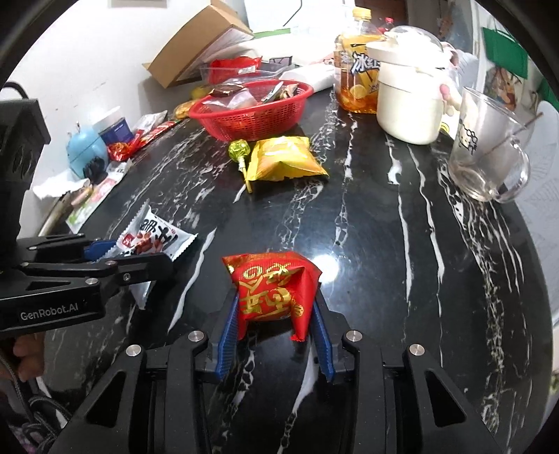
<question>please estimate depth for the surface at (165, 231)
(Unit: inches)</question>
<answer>5.9in</answer>
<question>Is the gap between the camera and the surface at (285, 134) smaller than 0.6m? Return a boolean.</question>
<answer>true</answer>
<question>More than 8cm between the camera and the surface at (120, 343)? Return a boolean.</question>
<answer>true</answer>
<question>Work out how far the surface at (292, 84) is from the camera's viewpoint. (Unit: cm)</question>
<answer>27.2cm</answer>
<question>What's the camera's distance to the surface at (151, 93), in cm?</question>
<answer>43.5cm</answer>
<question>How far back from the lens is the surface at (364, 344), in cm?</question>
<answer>7.0cm</answer>
